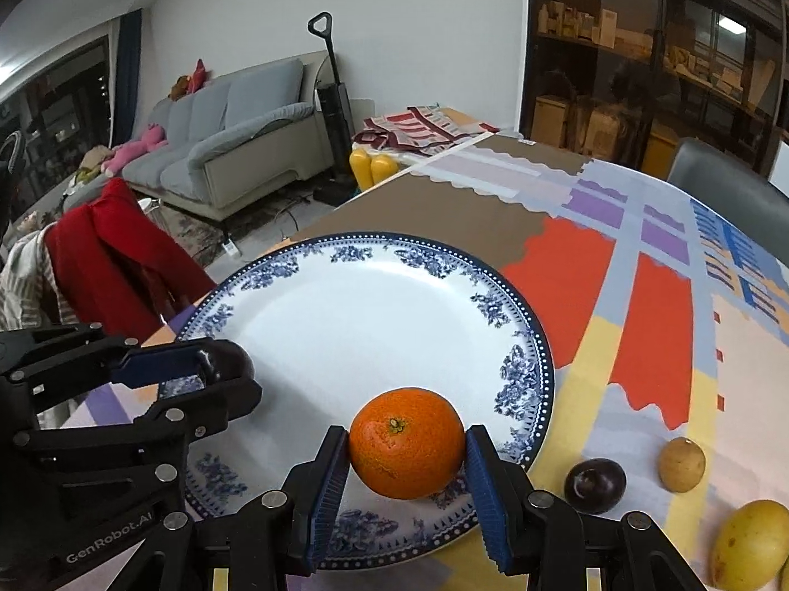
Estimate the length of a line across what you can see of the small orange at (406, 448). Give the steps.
Physical size ≈ 3.7 cm
Edges: (406, 387), (406, 498)
Apparent size = 498 − 387 = 111 px
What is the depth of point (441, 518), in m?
0.120
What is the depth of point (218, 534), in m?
0.061
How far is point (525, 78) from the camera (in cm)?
82.6
